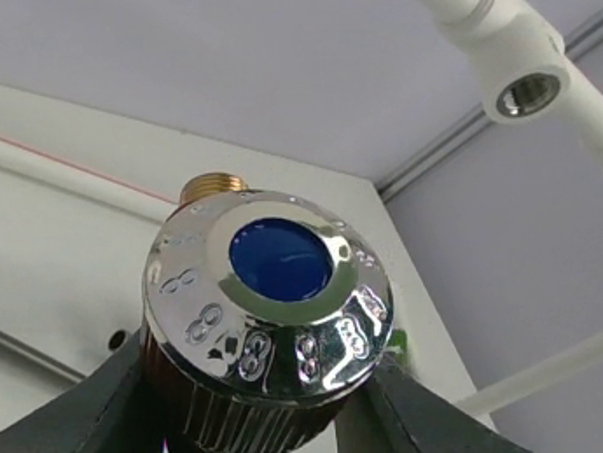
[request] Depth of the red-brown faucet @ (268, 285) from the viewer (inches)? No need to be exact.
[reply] 4 inches.
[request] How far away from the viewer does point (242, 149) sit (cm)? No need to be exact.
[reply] 89 centimeters.
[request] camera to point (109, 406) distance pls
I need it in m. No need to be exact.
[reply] 0.09 meters.
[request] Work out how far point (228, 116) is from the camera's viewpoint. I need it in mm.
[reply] 824 millimeters.
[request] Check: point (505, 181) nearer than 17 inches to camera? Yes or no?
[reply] No.
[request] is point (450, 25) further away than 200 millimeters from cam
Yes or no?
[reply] Yes.
